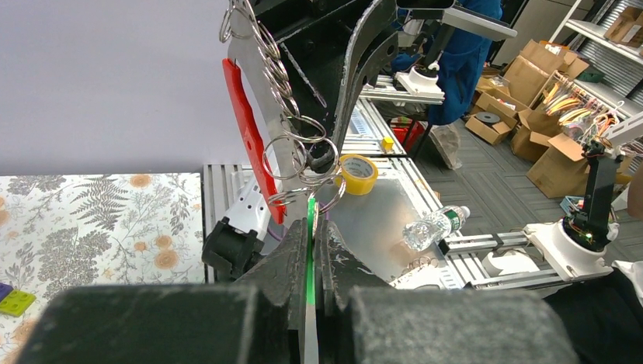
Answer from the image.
Say the depth of the green-headed key @ (310,222). Use m.
~0.133 m
distance the spot at (380,205) and the green-headed key @ (310,222)
Use m.
~0.711 m
When you look at this picture and think about how far things are from the camera, which would you say is nearer, the spot at (488,125) or the spot at (380,205)?
the spot at (380,205)
Going by depth from the camera, is the spot at (130,222) the nearer one relative to the spot at (606,86)?
yep
Judging from the image, how far is the spot at (493,84) from the spot at (488,125) (m)?
~0.674 m
Which is closer to the camera if you compare the spot at (493,84) and the spot at (611,348)?
the spot at (611,348)
depth from camera for the spot at (152,169)
Use m.
~0.755 m
